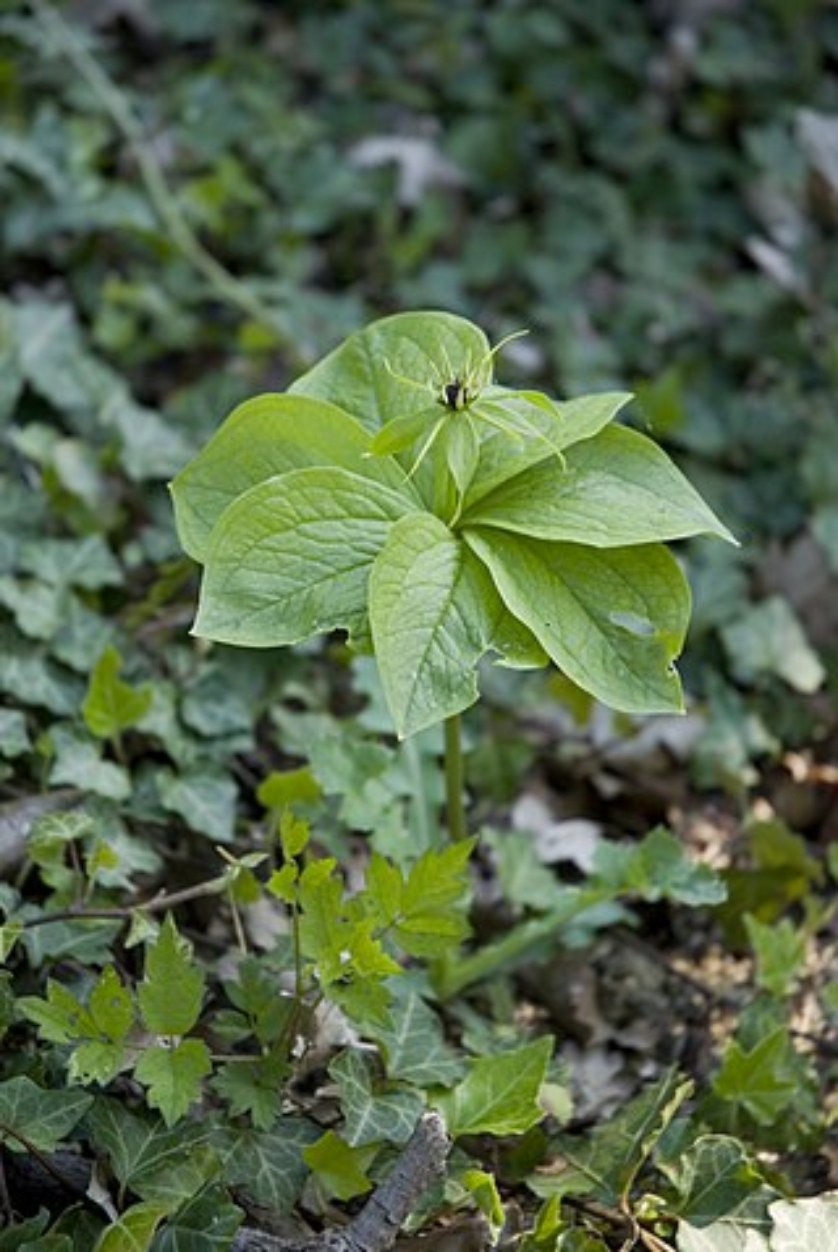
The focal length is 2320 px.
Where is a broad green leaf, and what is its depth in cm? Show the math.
Location: (601, 496)
Edges: (467, 509), (697, 493)
Span in pixels = √((697 − 467)² + (509 − 493)²) = 231 px
Actual span ≈ 6.5 cm
Depth = focal length × actual span / span in pixels = 2320 × 6.5 / 231 = 65.3 cm
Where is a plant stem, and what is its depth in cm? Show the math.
Location: (454, 779)
Edges: (454, 716), (454, 842)
Span in pixels = 842 − 716 = 126 px
Actual span ≈ 3.9 cm
Depth = focal length × actual span / span in pixels = 2320 × 3.9 / 126 = 71.8 cm
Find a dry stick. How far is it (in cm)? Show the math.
Location: (134, 907)
Edges: (24, 928), (229, 883)
Span in pixels = √((229 − 24)² + (928 − 883)²) = 210 px
Actual span ≈ 6.2 cm
Depth = focal length × actual span / span in pixels = 2320 × 6.2 / 210 = 68.5 cm
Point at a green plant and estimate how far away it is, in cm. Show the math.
Location: (446, 527)
Edges: (184, 470), (682, 574)
Span in pixels = √((682 − 184)² + (574 − 470)²) = 509 px
Actual span ≈ 14.2 cm
Depth = focal length × actual span / span in pixels = 2320 × 14.2 / 509 = 64.7 cm
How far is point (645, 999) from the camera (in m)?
0.802
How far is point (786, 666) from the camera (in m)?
0.915
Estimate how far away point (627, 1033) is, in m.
0.791
